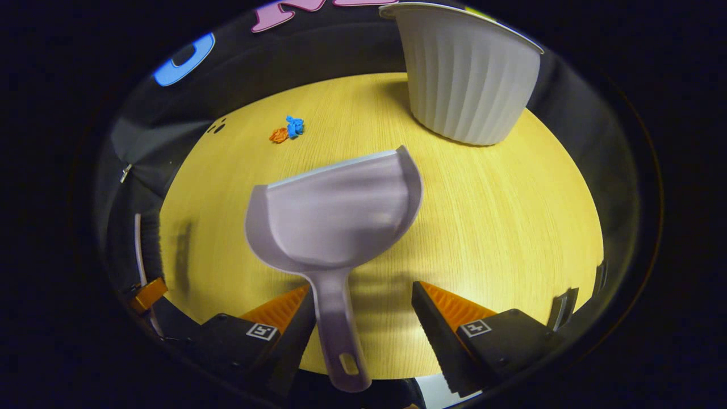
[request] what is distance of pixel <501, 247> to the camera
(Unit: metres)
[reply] 0.160 metres.
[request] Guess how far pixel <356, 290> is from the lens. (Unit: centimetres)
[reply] 16.2 centimetres.
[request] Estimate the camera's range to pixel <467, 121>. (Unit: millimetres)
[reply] 183 millimetres.
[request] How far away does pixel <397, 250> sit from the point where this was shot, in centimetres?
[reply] 17.5 centimetres.
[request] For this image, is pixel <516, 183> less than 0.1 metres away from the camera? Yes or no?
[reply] No.
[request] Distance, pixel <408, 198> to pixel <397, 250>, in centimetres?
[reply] 6.4 centimetres.
